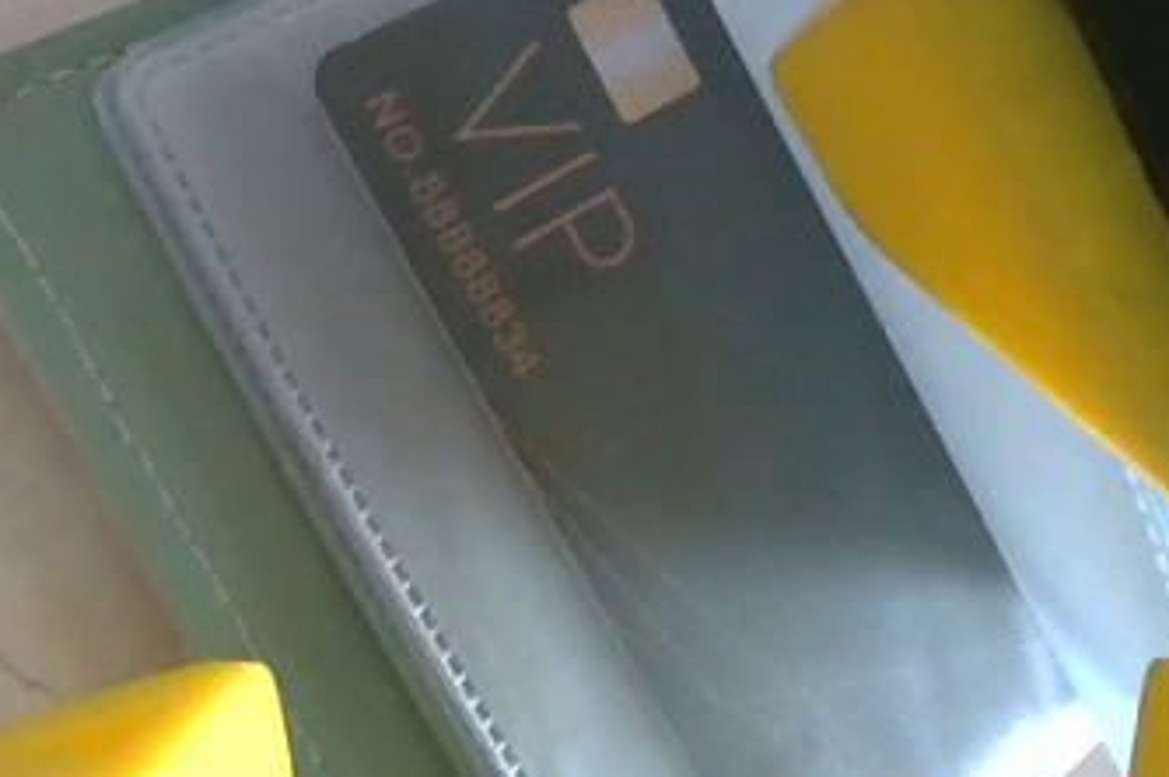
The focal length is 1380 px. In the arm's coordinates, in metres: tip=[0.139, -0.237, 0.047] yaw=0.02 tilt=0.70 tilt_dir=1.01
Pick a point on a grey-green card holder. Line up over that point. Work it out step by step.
Grey-green card holder: at (50, 299)
Where the gripper would land: (568, 657)
Error right in the picture ≈ -0.042 m
Error up in the picture ≈ 0.030 m
Picture right, in the arm's axes = (cos(yaw), sin(yaw)) = (cos(0.02), sin(0.02)) = (1.000, 0.020)
Picture up, in the arm's axes = (-sin(yaw), cos(yaw)) = (-0.020, 1.000)
Move = error right · picture right + error up · picture up = -0.042 · (1.000, 0.020) + 0.030 · (-0.020, 1.000) = (-0.043, 0.029) m
New position = tip + move = (0.139, -0.237) + (-0.043, 0.029) = (0.096, -0.208) m
Distance to move = √((-0.043)² + 0.029²) = 0.052 m
Already lined up (within 0.02 m)? 0.052 ≥ 0.02, so no
